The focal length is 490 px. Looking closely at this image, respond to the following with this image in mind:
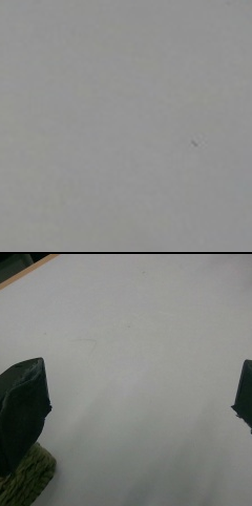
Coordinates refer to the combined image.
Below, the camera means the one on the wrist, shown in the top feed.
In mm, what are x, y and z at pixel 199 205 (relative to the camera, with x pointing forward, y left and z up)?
(219, -33, -36)

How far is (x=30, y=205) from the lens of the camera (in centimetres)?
19.4

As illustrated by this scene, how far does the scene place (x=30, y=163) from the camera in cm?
21.3

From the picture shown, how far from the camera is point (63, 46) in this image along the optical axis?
299 mm

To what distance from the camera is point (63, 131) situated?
0.235m

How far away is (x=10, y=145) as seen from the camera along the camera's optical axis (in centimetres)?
21.9

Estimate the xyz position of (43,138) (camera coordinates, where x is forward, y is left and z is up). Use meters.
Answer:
(0.228, 0.039, -0.006)

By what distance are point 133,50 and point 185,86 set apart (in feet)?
0.144

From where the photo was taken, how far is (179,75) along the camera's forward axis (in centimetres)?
30.6

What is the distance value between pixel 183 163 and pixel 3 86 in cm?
10.0

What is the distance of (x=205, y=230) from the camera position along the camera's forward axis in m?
0.209

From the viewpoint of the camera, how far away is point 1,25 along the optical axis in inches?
11.78

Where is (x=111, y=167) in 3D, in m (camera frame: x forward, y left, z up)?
(0.224, 0.007, -0.019)

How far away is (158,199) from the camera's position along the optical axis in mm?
216
